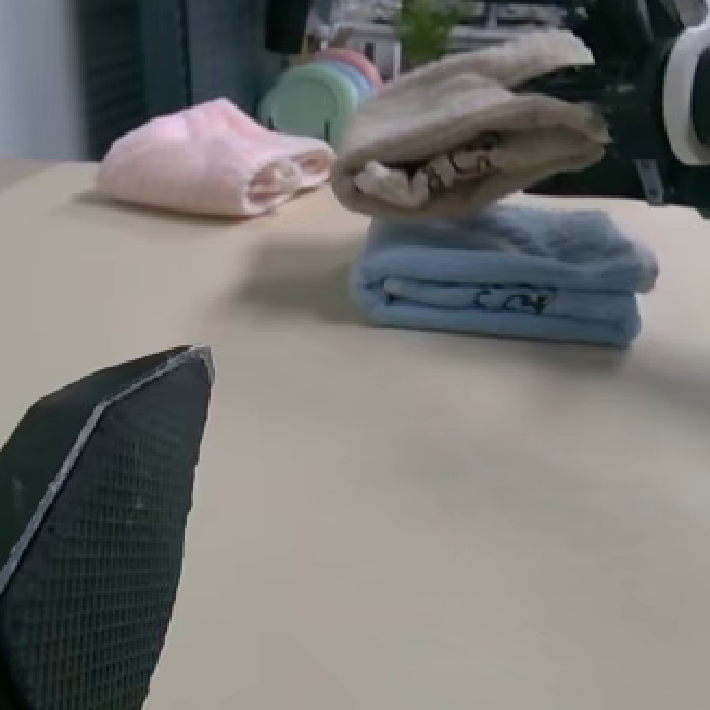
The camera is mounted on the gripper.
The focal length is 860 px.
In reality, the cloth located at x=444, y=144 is 0.125 meters wide.
